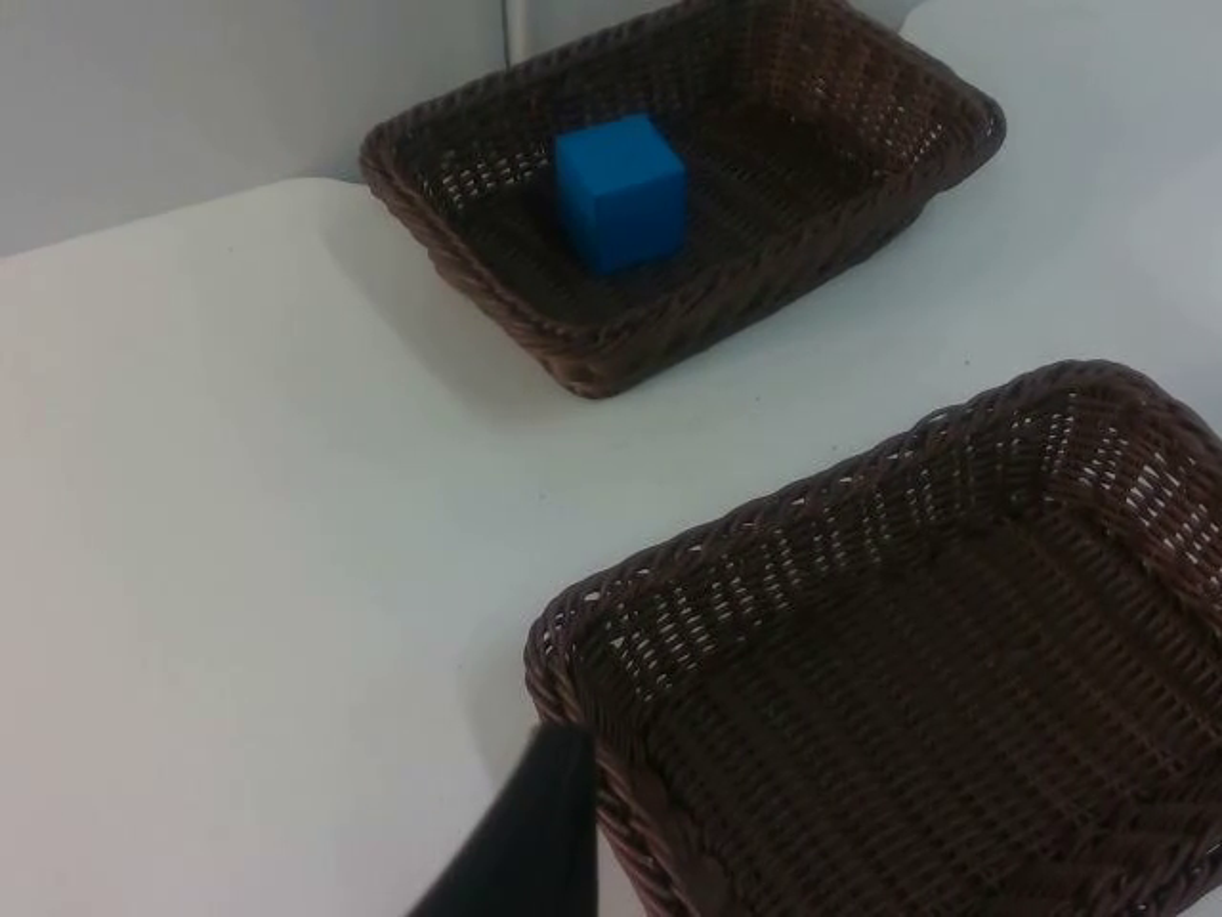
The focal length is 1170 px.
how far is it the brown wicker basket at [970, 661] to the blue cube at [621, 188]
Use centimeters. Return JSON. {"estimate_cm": 26.9}
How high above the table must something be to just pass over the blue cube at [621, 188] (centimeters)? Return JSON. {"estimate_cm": 7.1}
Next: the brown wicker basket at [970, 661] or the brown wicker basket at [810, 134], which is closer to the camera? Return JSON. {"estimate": "brown wicker basket at [970, 661]"}
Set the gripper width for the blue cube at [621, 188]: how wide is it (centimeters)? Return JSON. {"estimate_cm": 6.5}
